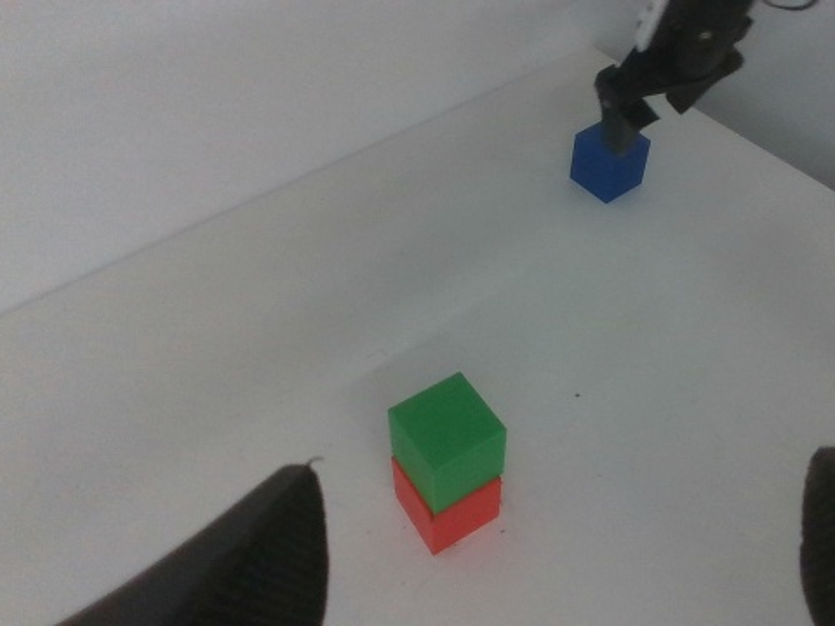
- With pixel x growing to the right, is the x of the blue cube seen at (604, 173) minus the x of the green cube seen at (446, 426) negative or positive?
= positive
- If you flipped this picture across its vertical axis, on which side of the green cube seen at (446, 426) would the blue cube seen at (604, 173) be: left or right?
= left
